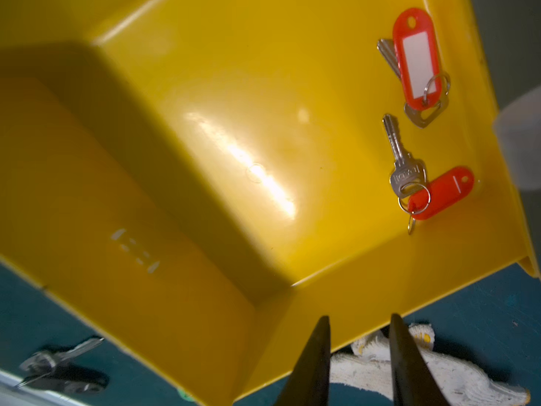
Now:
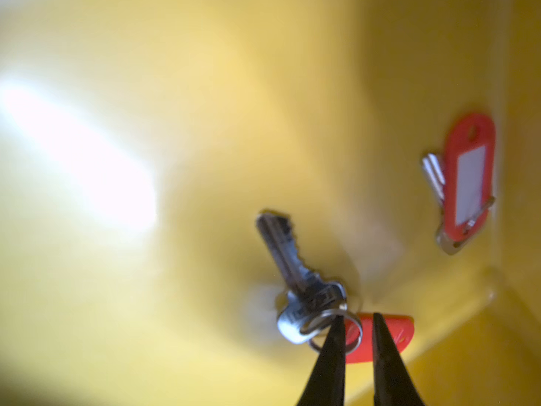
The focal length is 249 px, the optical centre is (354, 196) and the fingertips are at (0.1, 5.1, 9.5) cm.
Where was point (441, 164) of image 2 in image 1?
[392, 47]
